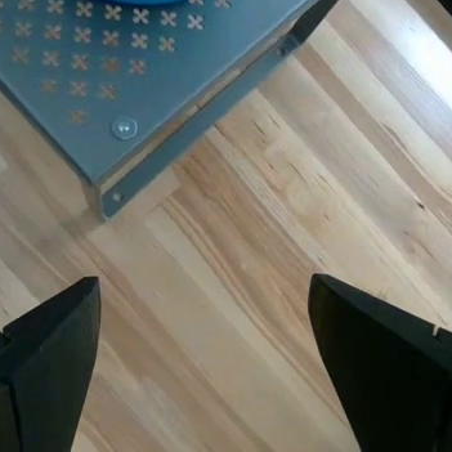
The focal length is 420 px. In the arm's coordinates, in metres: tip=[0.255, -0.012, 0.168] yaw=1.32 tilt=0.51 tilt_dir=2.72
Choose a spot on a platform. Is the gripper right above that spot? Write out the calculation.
Platform: pixel (139, 66)
Spot straight below the gripper: (157, 288)
Error right in the picture ≈ -0.018 m
Error up in the picture ≈ 0.089 m
Picture right, in the arm's axes = (cos(yaw), sin(yaw)) = (cos(1.32), sin(1.32)) = (0.248, 0.969)
Picture up, in the arm's axes = (-sin(yaw), cos(yaw)) = (-0.969, 0.248)
Move = error right × picture right + error up × picture up = -0.018 × (0.248, 0.969) + 0.089 × (-0.969, 0.248) = (-0.091, 0.005) m
Target = tip + move = (0.255, -0.012) + (-0.091, 0.005) = (0.164, -0.007) m
Length of the move = √((-0.091)² + 0.005²) = 0.091 m
Lined up (within 0.02 m)? 0.091 ≥ 0.02, so no
